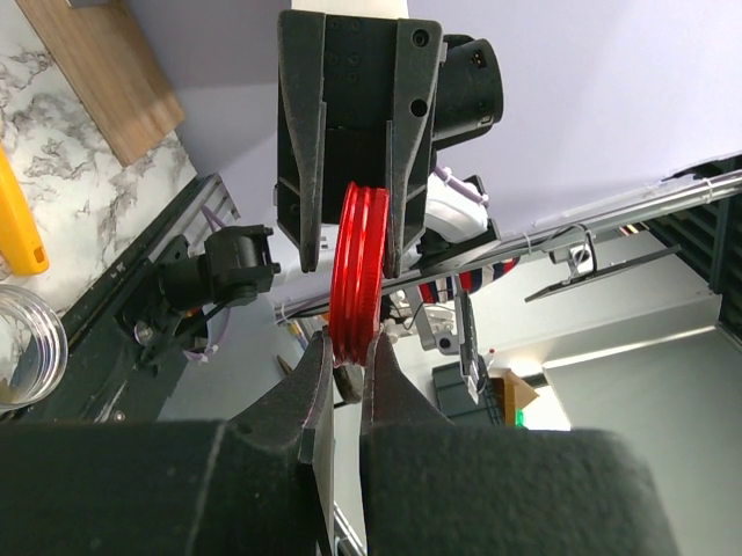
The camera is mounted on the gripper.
Determine the left-right offset of the yellow scoop from the fingertips. Answer in m. Roughly is fine. Number only. Use signs: + is right.
-0.28
depth of the yellow scoop
Answer in m. Roughly is fine. Number only.
0.36
